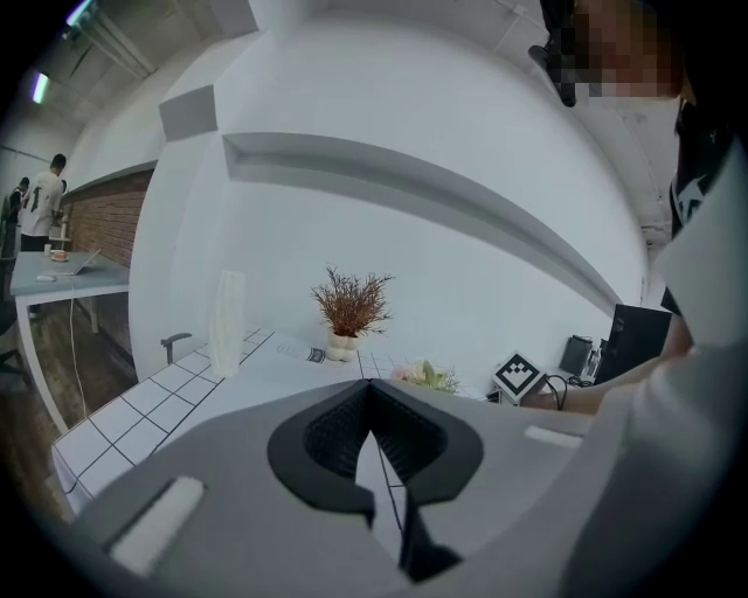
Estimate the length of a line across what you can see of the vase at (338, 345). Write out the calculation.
Real size ~ 8.6 cm
Endpoints: (328, 345), (357, 347)
Apparent size = sqrt((357 - 328)**2 + (347 - 345)**2) = 29 px
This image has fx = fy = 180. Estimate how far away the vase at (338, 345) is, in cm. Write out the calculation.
Depth = focal length * real size / apparent size = 180 * 8.6 / 29 = 53.4 cm
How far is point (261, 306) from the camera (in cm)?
68.5
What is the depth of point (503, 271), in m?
0.771
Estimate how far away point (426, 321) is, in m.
0.759
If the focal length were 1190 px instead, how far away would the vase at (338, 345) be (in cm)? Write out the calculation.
Depth = focal length * real size / apparent size = 1190 * 8.6 / 29 = 352.9 cm
